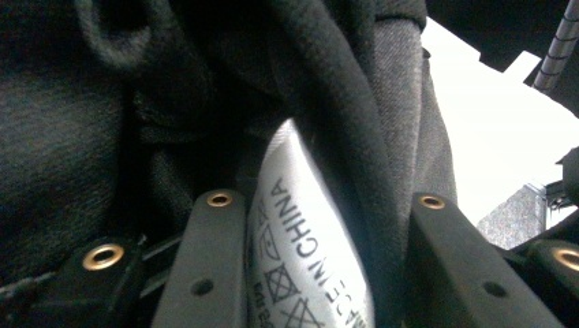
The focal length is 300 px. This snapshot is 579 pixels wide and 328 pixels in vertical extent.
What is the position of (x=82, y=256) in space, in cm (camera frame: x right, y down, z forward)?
(-4.2, 1.9, 6.0)

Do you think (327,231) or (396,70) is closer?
(327,231)

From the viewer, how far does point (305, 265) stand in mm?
60

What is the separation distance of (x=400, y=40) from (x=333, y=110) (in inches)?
1.28

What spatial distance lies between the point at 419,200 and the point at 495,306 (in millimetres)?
33

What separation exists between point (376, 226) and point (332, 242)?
0.035 ft

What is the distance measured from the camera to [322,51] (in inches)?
2.83

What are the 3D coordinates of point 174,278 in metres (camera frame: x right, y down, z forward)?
(-0.021, 0.021, 0.054)

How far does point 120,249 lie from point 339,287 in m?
0.046

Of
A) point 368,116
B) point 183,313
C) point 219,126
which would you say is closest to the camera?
point 183,313

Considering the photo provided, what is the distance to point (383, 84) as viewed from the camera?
8.6 cm

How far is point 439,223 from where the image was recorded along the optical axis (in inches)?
2.72

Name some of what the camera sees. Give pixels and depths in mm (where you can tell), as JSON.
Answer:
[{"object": "black garment", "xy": [321, 103]}, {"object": "white care label", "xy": [301, 252], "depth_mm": 60}]

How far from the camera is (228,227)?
0.223ft

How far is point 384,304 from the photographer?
0.066 metres

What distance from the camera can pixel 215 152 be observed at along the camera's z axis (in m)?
0.120

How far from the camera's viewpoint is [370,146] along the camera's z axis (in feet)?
0.208

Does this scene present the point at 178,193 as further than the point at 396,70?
Yes
